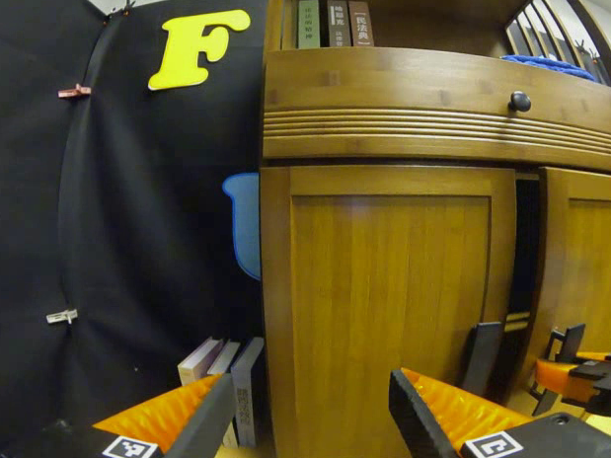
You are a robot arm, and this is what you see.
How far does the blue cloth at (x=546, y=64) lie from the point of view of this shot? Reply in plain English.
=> In this image, the depth of the blue cloth at (x=546, y=64) is roughly 339 mm.
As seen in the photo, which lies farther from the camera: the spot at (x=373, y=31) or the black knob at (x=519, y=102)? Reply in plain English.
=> Of the spot at (x=373, y=31) and the black knob at (x=519, y=102), the more distant from the viewpoint is the spot at (x=373, y=31).
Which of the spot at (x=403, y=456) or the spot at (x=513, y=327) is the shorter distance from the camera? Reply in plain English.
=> Comparing the spot at (x=403, y=456) and the spot at (x=513, y=327), the smaller distance from the camera belongs to the spot at (x=513, y=327).
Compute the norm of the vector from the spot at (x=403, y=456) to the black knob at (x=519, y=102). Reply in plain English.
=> Measured in 3D, the distance from the spot at (x=403, y=456) to the black knob at (x=519, y=102) is 579 mm.
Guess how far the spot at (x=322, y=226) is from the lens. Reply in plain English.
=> From where the picture was taken, the spot at (x=322, y=226) is about 329 mm away.
